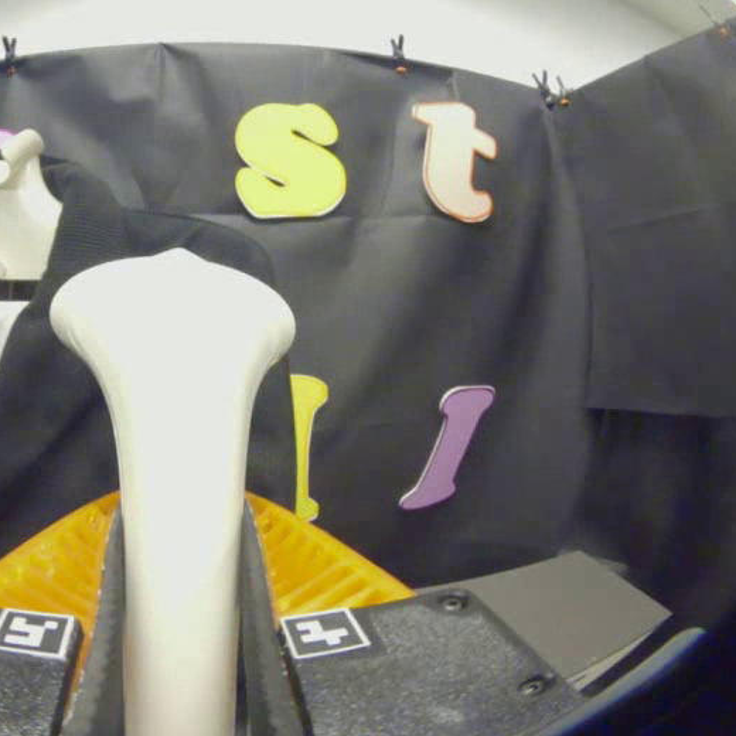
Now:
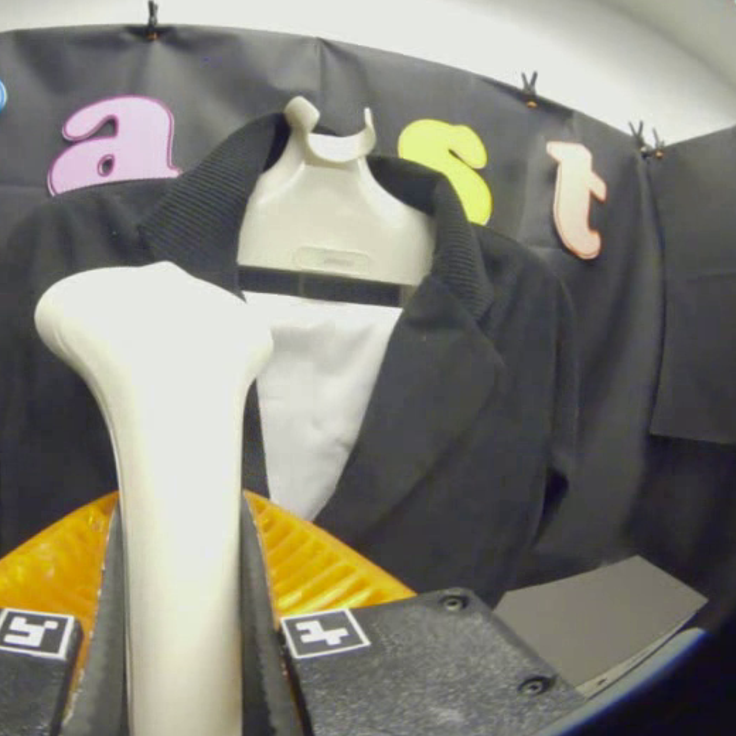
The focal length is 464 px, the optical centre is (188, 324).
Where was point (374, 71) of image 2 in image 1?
[215, 66]
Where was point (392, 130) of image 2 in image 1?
[228, 122]
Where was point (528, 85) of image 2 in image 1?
[396, 50]
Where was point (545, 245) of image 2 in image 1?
[418, 214]
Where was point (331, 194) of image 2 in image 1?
out of view
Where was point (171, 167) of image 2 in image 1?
hidden
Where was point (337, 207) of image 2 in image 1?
out of view
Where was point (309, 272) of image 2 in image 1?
out of view
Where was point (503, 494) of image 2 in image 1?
hidden
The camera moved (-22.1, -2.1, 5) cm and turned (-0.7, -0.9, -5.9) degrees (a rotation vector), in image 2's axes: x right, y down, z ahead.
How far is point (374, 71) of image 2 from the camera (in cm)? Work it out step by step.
In image 1: (215, 66)
Lens distortion: too large to triangulate
Depth ≈ 67.7 cm
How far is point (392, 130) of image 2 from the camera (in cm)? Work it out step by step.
In image 1: (228, 122)
Lens distortion: too large to triangulate
Depth ≈ 67.0 cm
